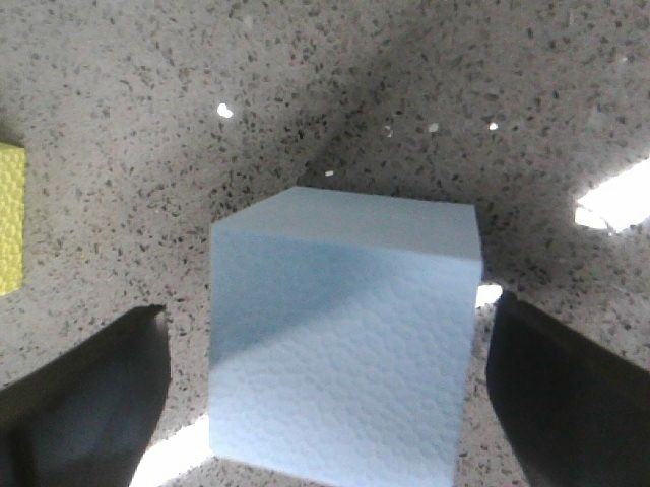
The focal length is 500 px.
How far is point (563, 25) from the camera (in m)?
0.140
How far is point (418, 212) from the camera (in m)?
0.139
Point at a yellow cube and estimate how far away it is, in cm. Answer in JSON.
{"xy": [12, 156], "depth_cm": 19.1}
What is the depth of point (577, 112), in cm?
14.3
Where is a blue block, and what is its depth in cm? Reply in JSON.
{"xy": [343, 291], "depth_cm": 10.7}
